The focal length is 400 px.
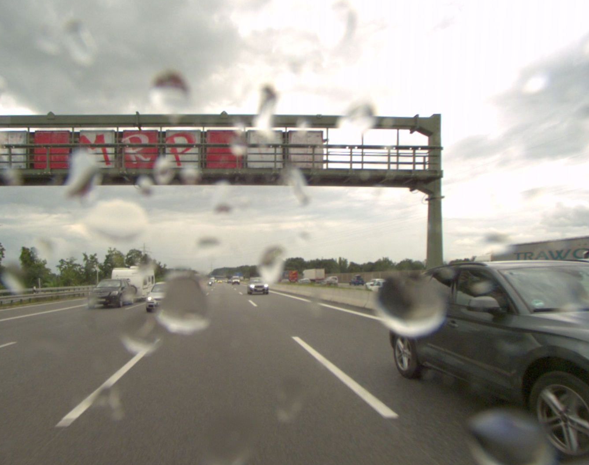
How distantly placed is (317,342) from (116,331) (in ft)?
21.6

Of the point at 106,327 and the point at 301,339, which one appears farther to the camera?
the point at 106,327

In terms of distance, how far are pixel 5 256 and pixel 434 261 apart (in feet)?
167

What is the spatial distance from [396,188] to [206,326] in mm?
10268

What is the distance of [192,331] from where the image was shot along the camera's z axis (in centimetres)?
1195

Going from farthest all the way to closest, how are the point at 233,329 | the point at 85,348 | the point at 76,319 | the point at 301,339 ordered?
the point at 76,319 → the point at 233,329 → the point at 301,339 → the point at 85,348

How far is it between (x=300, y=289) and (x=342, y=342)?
2662cm

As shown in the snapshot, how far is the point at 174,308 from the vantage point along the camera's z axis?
18.3 meters

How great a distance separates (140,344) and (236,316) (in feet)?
23.4

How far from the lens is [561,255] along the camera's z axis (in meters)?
27.7

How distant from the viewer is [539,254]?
2934 cm

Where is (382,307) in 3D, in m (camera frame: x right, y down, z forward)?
(1.43, 1.32, 7.14)

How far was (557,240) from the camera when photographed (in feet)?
91.9

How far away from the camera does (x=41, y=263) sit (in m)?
59.3

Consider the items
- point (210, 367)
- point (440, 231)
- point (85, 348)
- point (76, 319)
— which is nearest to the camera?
point (210, 367)

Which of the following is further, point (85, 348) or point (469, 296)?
point (85, 348)

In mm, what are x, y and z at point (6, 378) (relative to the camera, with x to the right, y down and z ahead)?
(-5037, 2519, 5994)

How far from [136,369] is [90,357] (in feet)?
6.03

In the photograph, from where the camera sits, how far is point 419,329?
5902 millimetres

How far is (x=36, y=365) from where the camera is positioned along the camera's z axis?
7.04 meters

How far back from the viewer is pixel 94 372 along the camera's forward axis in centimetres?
651

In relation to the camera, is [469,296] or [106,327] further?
[106,327]

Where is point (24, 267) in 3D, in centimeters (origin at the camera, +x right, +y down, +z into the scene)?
(-4269, 535, 5668)
